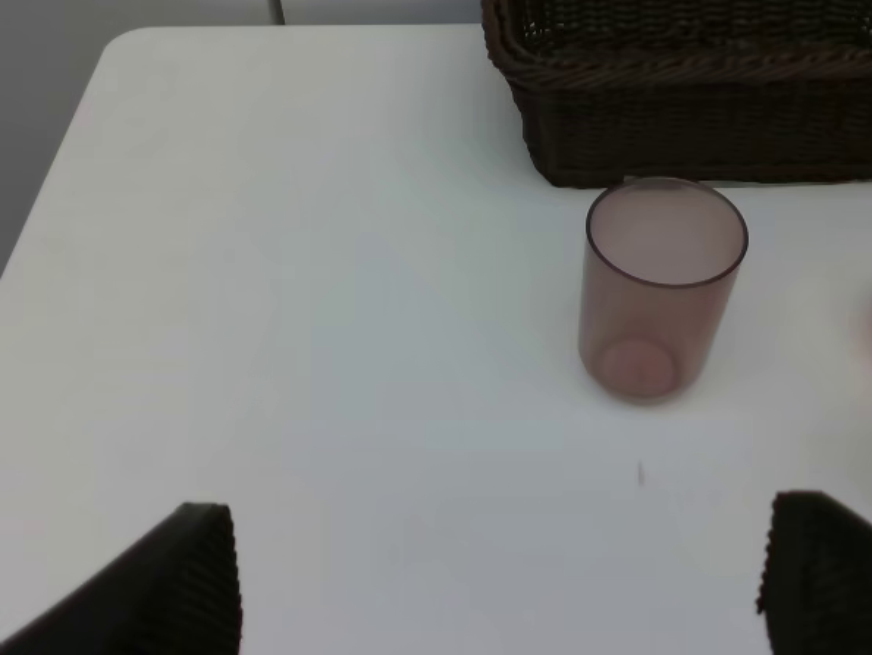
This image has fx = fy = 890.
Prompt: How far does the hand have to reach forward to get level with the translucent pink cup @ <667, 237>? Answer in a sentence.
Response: Along where the gripper points, the separation between its tips and the translucent pink cup @ <667, 237> is 28.4 centimetres.

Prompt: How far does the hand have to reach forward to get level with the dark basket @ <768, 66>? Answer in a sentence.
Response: Along where the gripper points, the separation between its tips and the dark basket @ <768, 66> is 36.1 centimetres.

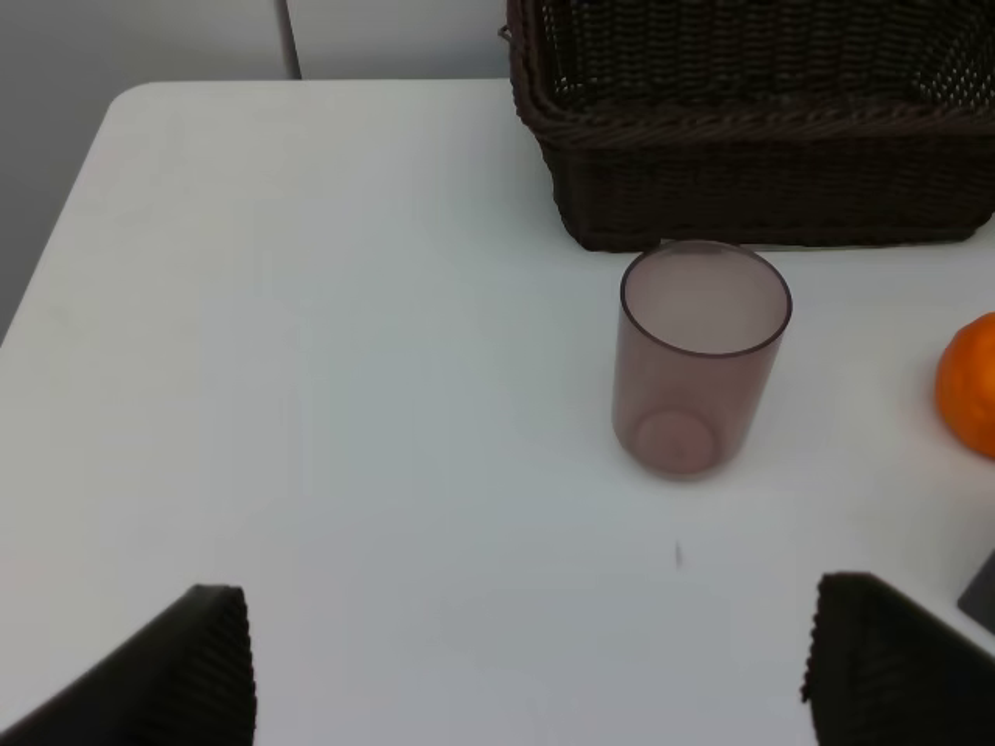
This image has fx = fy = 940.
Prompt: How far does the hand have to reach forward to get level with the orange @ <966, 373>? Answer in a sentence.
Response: Along where the gripper points, the separation between its tips and the orange @ <966, 373> is 29.7 centimetres.

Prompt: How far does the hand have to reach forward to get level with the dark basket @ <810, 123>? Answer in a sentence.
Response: Along where the gripper points, the separation between its tips and the dark basket @ <810, 123> is 36.1 centimetres.

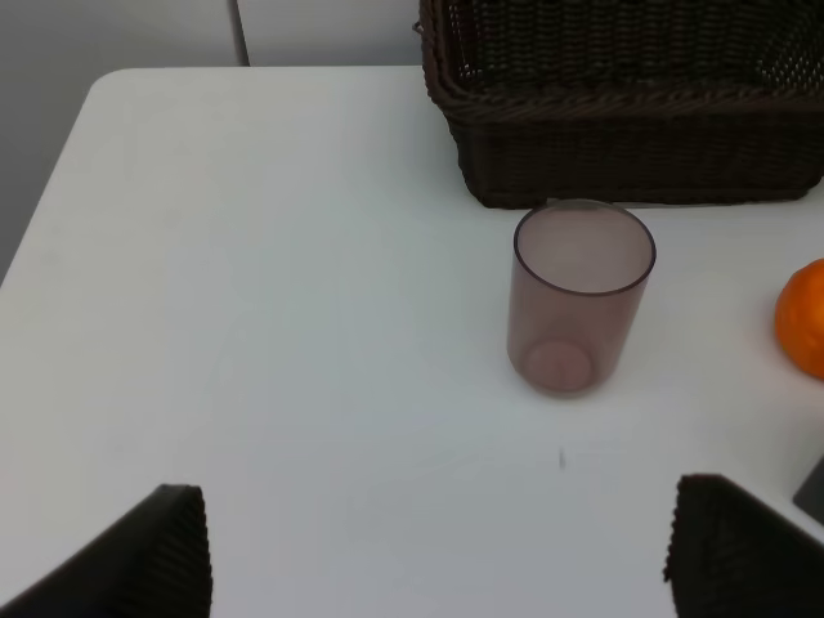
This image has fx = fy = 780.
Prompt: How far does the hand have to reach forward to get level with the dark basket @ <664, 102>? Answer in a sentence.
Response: Along where the gripper points, the separation between its tips and the dark basket @ <664, 102> is 36.3 centimetres.

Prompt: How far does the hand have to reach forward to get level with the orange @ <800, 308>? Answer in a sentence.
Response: Along where the gripper points, the separation between its tips and the orange @ <800, 308> is 29.7 centimetres.

